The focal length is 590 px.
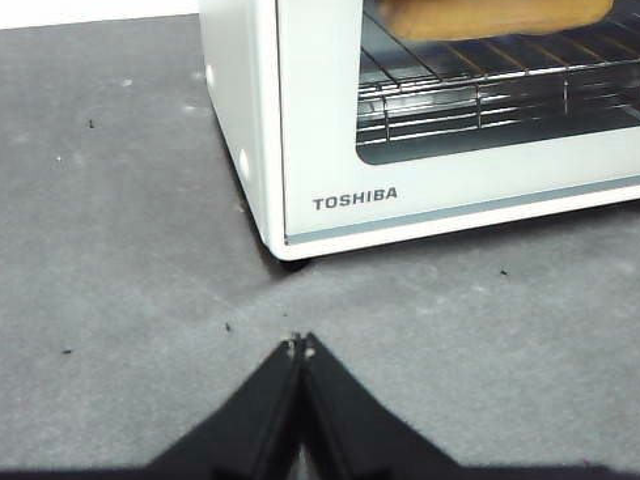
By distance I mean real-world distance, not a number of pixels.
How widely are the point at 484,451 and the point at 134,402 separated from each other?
14.2cm

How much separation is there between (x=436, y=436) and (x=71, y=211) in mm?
253

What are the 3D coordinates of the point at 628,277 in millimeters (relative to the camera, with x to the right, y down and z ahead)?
(159, 20, 313)

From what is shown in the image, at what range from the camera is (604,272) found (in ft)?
1.04

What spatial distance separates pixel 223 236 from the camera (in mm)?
342

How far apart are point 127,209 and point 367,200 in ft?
0.54

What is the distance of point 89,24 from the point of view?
66.1cm

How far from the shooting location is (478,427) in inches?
9.45

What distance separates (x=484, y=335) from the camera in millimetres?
280

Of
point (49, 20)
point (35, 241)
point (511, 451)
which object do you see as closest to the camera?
point (511, 451)

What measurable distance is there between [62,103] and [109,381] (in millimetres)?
314

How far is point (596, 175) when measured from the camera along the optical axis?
310 mm

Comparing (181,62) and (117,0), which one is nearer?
(181,62)

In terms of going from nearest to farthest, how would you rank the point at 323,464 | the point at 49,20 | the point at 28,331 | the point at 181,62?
the point at 323,464
the point at 28,331
the point at 181,62
the point at 49,20

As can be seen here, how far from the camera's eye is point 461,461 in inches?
8.97

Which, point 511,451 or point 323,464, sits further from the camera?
point 511,451

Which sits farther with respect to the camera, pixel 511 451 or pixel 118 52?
pixel 118 52

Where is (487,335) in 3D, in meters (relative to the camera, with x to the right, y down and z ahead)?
(0.078, 0.044, 0.280)

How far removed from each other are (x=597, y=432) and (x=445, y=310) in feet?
0.27

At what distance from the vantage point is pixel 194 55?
575 millimetres

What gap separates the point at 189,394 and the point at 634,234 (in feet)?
0.85

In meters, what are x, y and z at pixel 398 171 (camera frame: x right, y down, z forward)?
(0.036, -0.031, 0.272)

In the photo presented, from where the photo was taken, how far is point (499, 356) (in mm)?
270
